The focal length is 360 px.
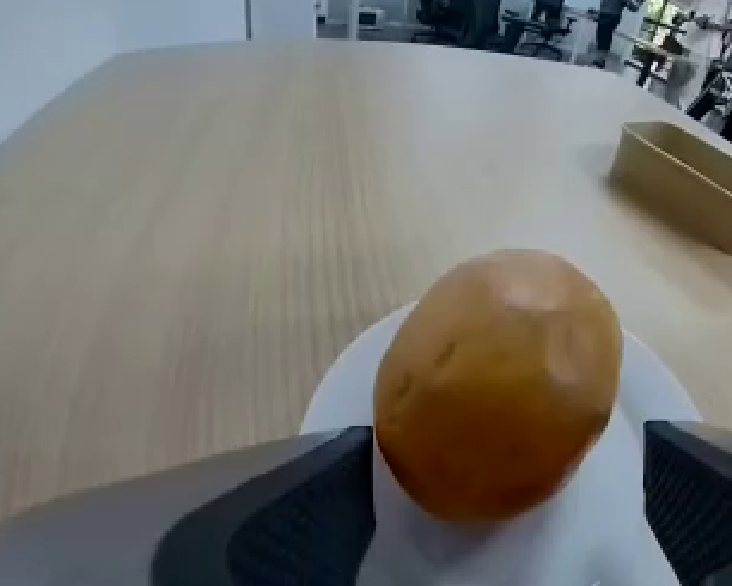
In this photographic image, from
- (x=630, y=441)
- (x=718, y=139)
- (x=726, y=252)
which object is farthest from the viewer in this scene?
(x=718, y=139)

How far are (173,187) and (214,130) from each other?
0.294 feet

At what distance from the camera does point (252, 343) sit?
15.2cm

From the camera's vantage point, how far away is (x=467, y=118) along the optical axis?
322mm

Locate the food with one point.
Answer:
[496,383]

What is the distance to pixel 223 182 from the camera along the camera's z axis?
23.6 centimetres

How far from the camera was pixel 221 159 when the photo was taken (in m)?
0.259

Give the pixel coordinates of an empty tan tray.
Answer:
(697, 204)

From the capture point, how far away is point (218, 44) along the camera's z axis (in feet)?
1.796

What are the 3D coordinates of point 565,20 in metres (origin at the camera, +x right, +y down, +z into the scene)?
(2.260, -3.527, 3.332)

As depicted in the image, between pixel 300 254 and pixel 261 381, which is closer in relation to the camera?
pixel 261 381

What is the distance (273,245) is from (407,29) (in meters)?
5.045

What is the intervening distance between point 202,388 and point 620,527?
0.151m

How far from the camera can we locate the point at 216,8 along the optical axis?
3.249ft

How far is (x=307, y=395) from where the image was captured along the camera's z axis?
13.4 centimetres

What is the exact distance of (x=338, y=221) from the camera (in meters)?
0.206

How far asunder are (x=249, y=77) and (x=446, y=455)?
0.458 metres

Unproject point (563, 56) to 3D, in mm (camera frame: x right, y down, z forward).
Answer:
(2295, -3070, 3525)

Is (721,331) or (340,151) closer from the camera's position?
(721,331)
